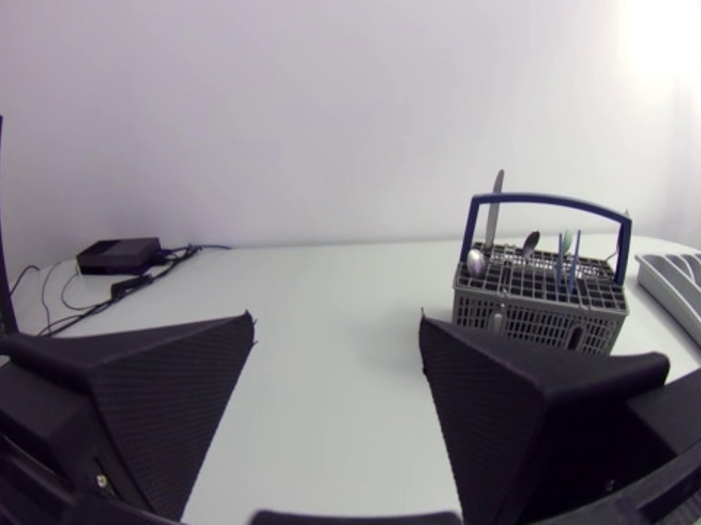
the spot at (250, 444) vs the spot at (295, 395) farther	The spot at (295, 395).
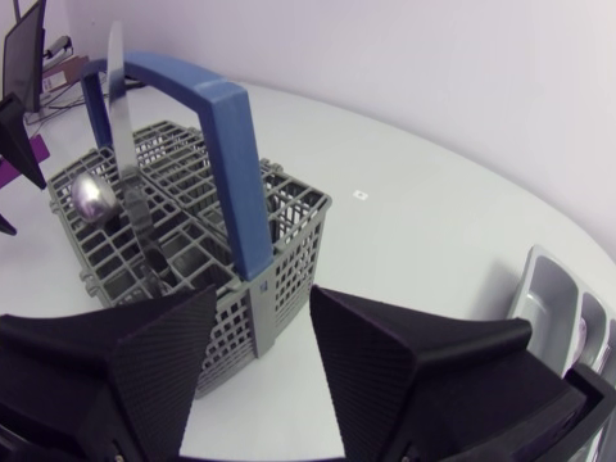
the spot at (430, 407) vs the spot at (306, 422) farther	The spot at (306, 422).
